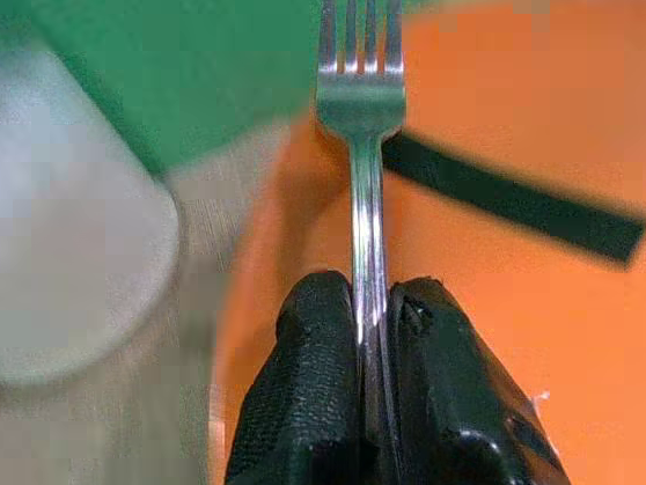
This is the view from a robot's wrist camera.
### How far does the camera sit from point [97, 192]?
Close to 16.2 cm.

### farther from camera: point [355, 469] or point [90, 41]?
Point [90, 41], I'd say.

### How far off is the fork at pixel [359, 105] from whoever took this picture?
The camera is 12.1 cm from the fork at pixel [359, 105].

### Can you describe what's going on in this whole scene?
Two black gripper fingers hold a silver fork by its handle, with the tines pointing away from the camera. Beneath it is a large, smooth orange surface with a dark strip across it. A rounded whitish object sits to the left, and there's a green area at the top.

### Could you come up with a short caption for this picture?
Gripper holding a fork

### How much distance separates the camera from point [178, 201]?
Looks like 23.4 cm.

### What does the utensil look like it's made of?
Shiny, silvery metal

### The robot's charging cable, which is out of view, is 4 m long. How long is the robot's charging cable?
The charging cable is 4 m long.

